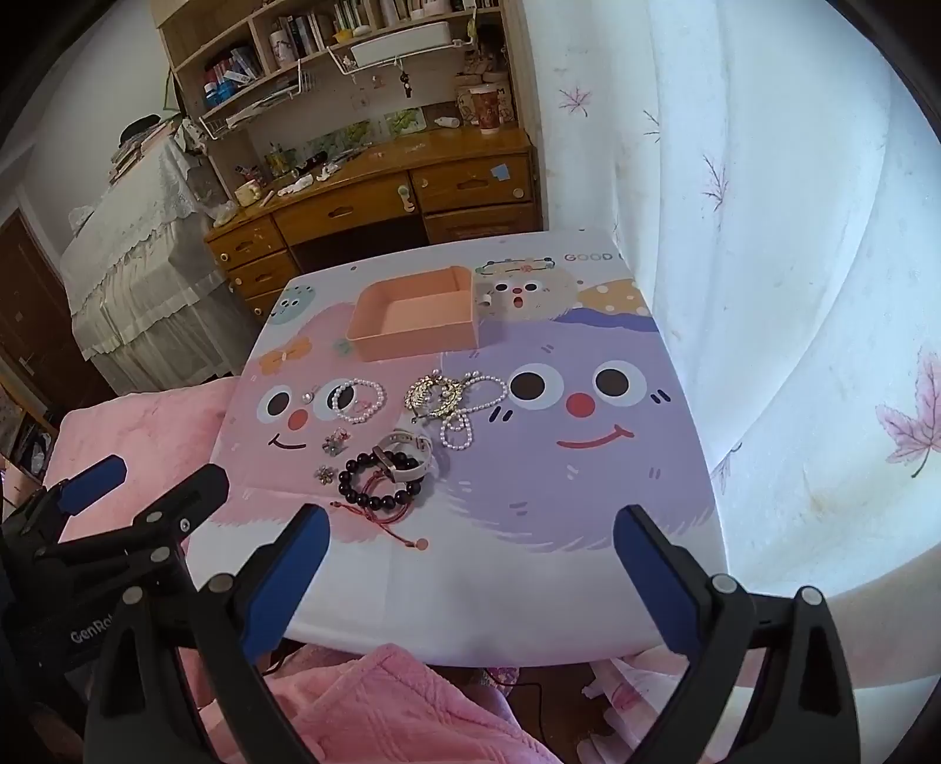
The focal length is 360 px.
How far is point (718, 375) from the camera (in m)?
0.285
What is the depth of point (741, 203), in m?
0.181
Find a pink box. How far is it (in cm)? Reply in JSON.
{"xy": [419, 314], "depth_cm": 52.7}
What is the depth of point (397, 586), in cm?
31.5
